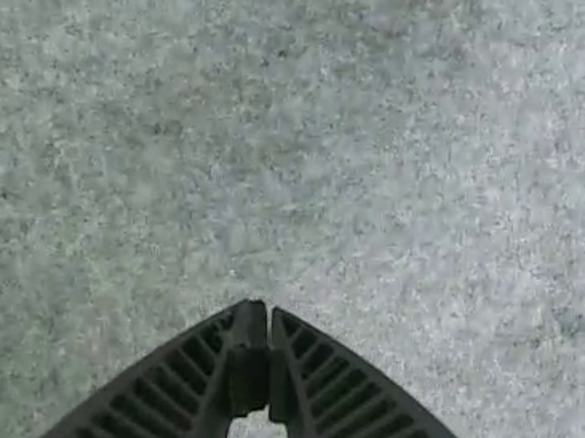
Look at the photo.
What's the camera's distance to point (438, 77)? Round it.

29 cm

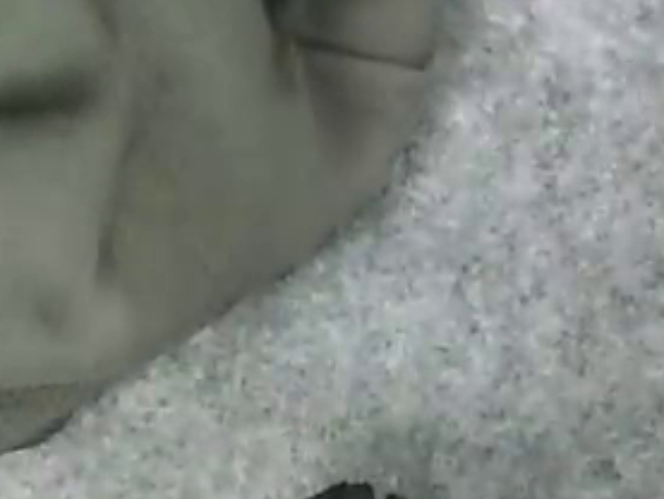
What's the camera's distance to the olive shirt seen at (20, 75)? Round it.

12 cm

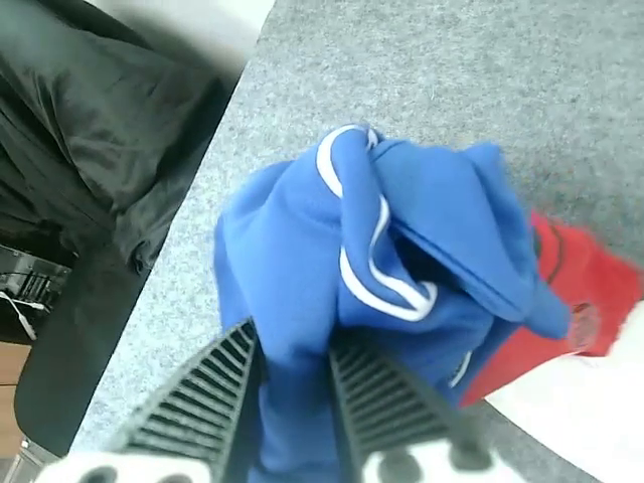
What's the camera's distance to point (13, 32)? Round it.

51 cm

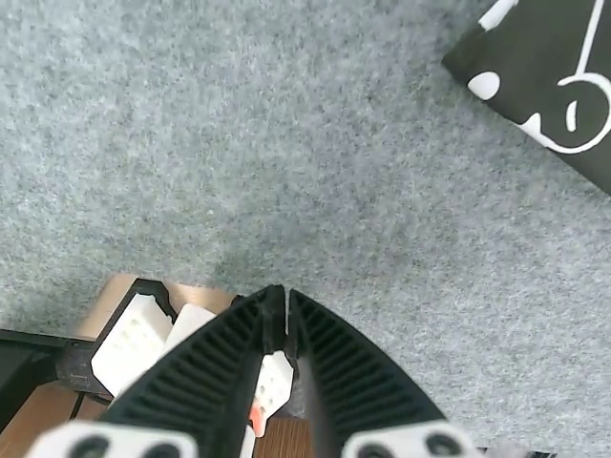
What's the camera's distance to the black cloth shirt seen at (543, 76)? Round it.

15 cm

